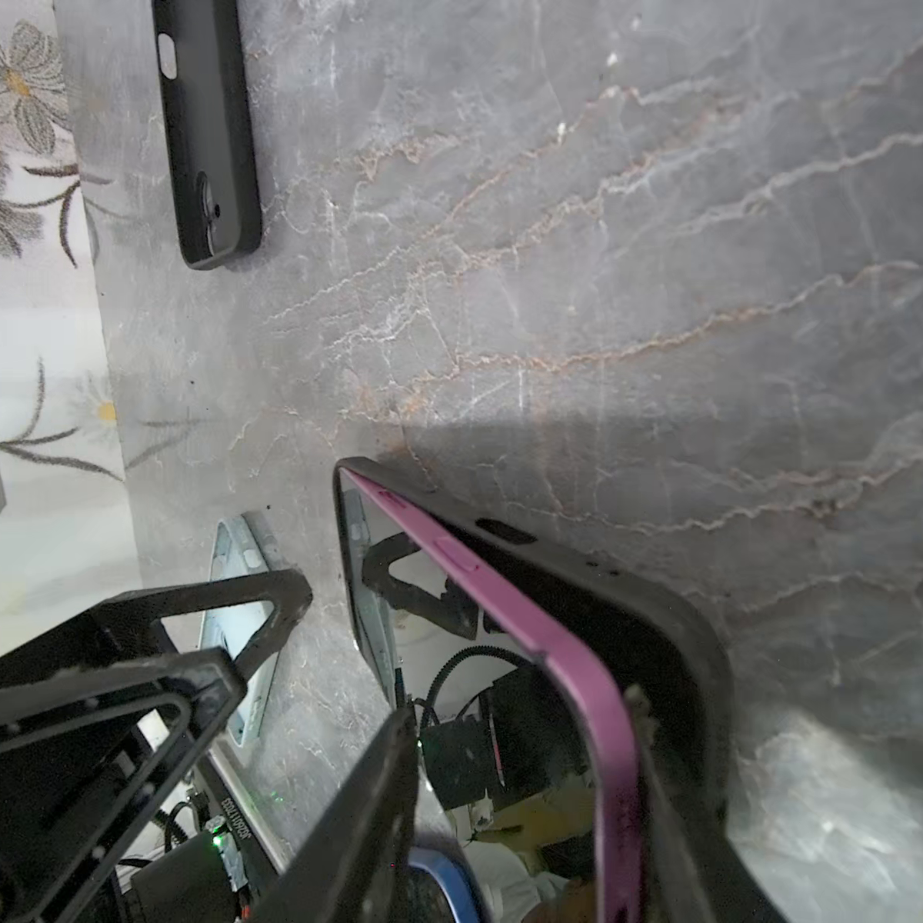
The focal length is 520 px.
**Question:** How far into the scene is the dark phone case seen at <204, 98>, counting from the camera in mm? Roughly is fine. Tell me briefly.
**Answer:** Estimated at 244 mm.

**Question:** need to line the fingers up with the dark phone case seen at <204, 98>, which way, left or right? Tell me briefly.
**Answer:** Looks like left.

